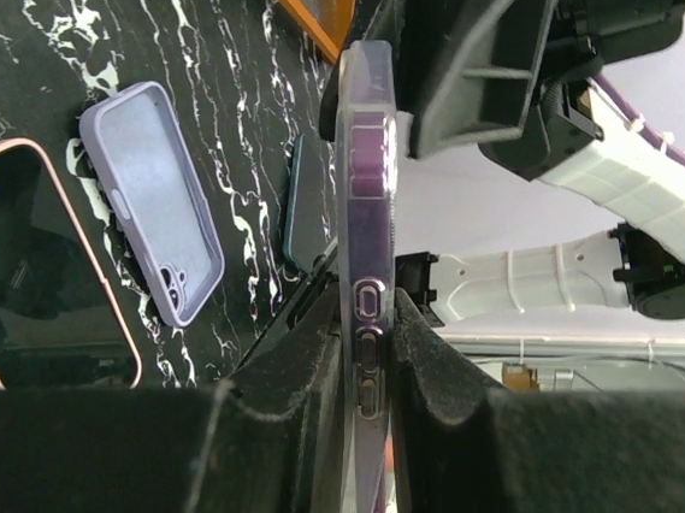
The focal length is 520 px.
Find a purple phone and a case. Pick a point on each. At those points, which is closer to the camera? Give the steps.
Purple phone: at (367, 112), depth ≈ 9.1 cm
Case: at (134, 142), depth ≈ 31.6 cm
Depths: 9.1 < 31.6
Answer: purple phone
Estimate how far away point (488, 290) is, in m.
0.542
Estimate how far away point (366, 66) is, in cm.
10.9
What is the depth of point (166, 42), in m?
0.356
